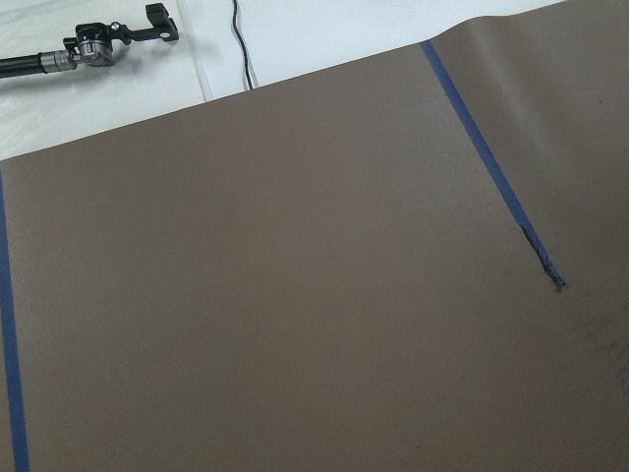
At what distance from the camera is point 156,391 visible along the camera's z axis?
1.070ft

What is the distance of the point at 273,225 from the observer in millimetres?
369

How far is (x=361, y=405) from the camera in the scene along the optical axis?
12.61 inches

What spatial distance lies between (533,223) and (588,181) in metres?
0.06

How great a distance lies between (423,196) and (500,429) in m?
0.18

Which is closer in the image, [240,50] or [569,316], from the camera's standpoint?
[569,316]

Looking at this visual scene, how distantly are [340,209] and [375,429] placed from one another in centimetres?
16.6

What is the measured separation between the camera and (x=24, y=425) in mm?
320

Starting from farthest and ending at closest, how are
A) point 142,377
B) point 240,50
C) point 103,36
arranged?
point 240,50 > point 103,36 > point 142,377

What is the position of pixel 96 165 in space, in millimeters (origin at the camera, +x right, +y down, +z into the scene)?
(-186, -62, 390)

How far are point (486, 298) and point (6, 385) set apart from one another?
359 millimetres

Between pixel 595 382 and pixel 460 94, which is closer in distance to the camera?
pixel 595 382

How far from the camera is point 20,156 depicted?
39.5cm

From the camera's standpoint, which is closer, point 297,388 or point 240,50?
point 297,388

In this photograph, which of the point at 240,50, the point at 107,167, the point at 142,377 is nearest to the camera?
the point at 142,377

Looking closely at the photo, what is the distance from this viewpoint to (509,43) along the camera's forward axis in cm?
42.9

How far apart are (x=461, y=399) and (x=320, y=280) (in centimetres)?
13.1

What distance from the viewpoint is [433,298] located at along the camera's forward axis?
1.134ft

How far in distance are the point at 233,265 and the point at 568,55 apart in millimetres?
362

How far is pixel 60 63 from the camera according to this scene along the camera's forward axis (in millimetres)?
514

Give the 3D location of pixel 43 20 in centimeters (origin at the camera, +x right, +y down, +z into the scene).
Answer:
(-34.2, -27.6, 57.3)

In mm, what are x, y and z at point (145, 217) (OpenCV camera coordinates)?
(-138, -17, 373)

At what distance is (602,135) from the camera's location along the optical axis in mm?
393
